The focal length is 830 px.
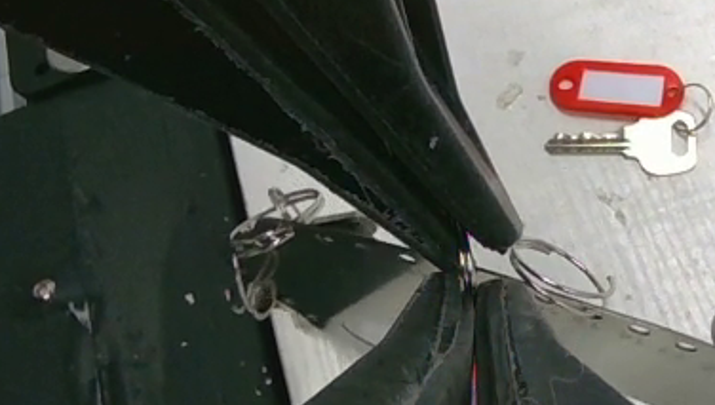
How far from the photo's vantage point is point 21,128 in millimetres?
368

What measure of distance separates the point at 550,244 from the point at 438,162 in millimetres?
165

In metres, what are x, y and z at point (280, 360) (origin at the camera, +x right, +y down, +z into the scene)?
(-0.026, 0.055, 0.296)

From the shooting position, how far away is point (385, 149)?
12.5 cm

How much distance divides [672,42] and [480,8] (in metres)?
0.08

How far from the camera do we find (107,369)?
0.31m

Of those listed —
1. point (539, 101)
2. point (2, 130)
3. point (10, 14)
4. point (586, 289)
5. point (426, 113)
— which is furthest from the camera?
point (2, 130)

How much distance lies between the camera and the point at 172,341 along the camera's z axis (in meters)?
0.31

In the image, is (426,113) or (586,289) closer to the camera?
(426,113)

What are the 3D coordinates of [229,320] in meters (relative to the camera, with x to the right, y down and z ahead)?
(-0.044, 0.042, 0.308)

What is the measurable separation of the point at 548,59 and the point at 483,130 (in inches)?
1.48

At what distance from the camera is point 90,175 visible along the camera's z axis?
1.144 ft

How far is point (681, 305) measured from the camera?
0.26 m

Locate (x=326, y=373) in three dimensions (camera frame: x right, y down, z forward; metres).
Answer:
(-0.010, 0.058, 0.289)

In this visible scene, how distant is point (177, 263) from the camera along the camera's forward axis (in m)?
0.32

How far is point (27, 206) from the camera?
352 millimetres

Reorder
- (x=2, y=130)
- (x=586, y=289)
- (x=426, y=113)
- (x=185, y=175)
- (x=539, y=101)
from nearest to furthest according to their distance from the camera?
(x=426, y=113) → (x=586, y=289) → (x=539, y=101) → (x=185, y=175) → (x=2, y=130)

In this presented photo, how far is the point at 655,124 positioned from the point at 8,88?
274mm

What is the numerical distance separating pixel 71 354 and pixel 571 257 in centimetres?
18.5

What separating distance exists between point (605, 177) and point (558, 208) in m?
0.02

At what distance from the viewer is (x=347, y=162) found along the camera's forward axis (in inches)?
4.87

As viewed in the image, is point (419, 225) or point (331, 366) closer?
point (419, 225)

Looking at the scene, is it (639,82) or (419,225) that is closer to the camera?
(419,225)
